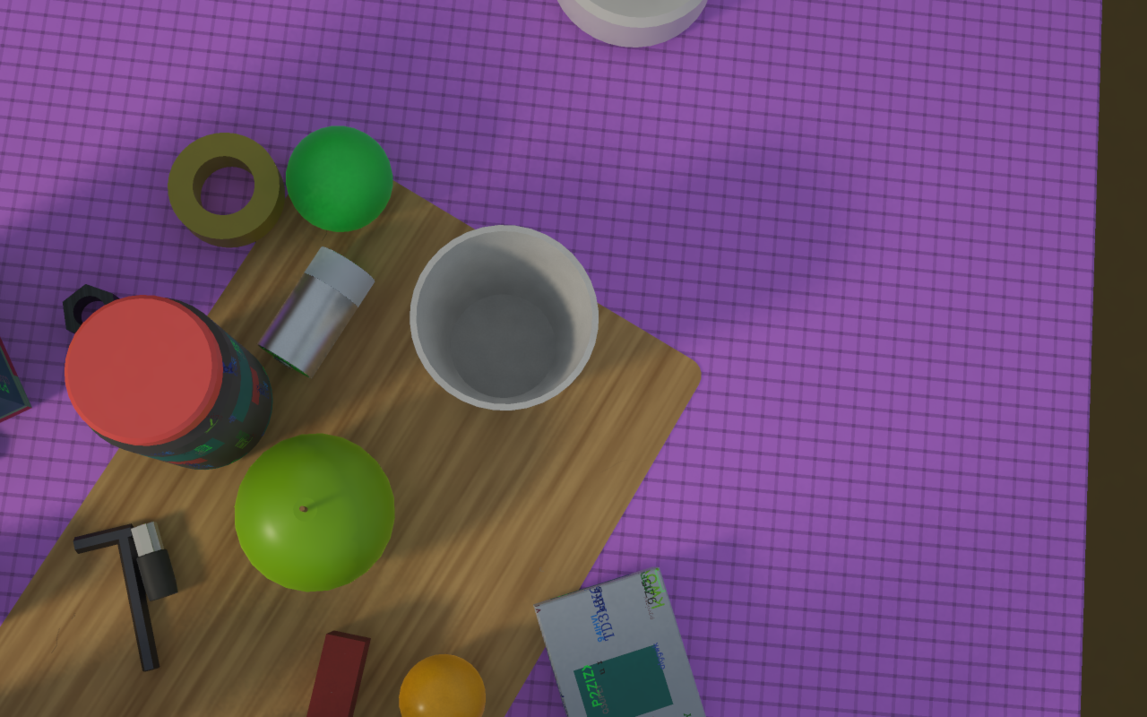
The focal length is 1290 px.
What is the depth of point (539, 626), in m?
0.669
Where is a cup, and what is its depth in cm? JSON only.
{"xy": [504, 317], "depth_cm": 68.8}
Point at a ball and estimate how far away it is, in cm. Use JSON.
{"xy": [339, 178], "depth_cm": 64.3}
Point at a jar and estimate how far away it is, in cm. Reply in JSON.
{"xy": [168, 384], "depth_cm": 54.5}
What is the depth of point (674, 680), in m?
0.640
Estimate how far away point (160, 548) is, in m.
0.653
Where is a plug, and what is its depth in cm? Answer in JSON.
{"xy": [154, 562], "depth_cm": 64.8}
